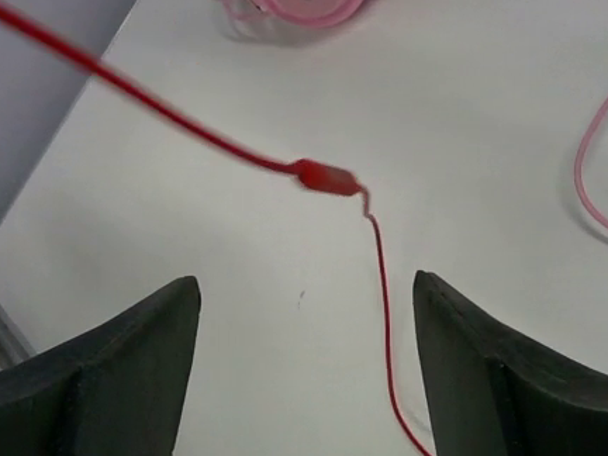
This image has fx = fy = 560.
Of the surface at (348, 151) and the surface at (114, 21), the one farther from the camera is the surface at (114, 21).
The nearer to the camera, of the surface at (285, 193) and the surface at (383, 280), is the surface at (383, 280).
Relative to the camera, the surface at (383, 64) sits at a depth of 43 centimeters.
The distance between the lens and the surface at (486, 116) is 37 centimeters.
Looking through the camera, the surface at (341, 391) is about 36 centimeters away.
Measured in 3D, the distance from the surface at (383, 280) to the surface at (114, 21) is 56 centimeters.
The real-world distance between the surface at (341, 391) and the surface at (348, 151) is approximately 18 centimeters.
